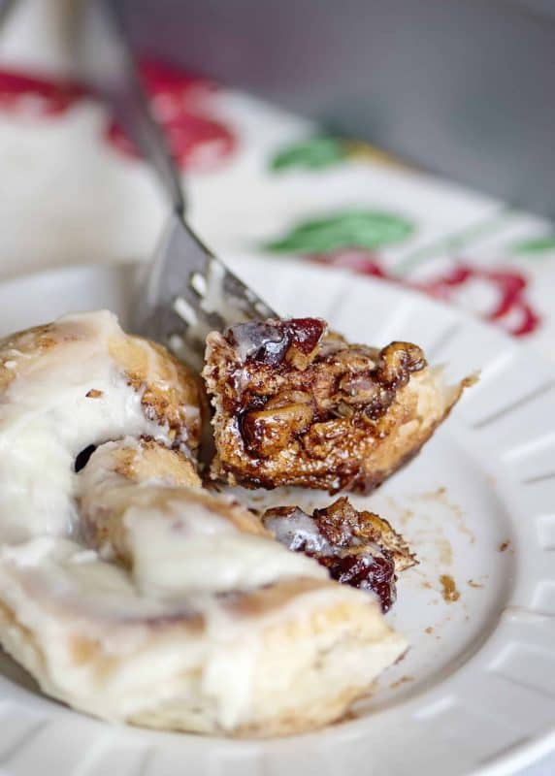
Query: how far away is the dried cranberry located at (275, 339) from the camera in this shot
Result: about 11.4 inches
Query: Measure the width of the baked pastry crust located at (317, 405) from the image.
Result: about 1.1 inches
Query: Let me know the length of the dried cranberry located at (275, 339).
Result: about 0.6 inches
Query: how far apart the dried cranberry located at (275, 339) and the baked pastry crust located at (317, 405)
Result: about 0.5 inches
